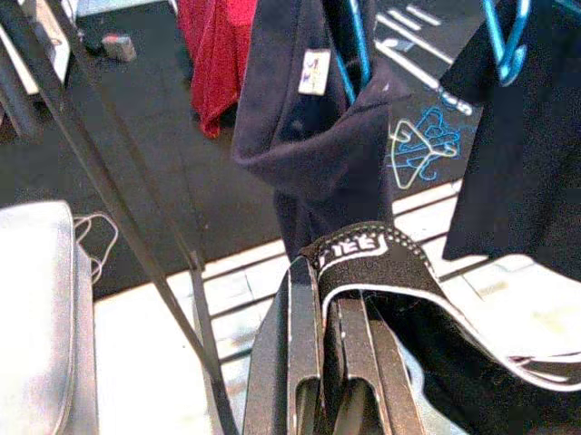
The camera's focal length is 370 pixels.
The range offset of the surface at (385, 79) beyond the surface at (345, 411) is 192 millimetres.
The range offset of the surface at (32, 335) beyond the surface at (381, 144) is 353 millimetres.
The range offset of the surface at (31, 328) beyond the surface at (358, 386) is 569 millimetres.
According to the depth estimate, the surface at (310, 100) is 305 millimetres from the camera.
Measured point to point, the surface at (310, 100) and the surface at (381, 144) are 74 millimetres apart.
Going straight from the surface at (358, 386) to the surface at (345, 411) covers 6 millimetres.
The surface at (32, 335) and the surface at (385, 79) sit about 695 millimetres from each other.
